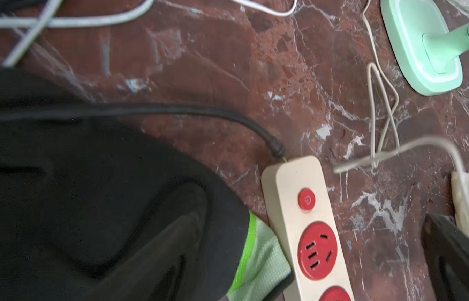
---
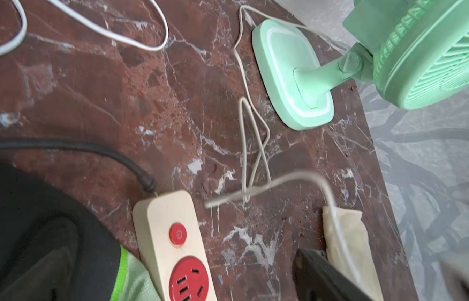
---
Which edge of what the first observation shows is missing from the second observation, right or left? left
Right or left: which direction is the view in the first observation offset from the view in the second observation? left
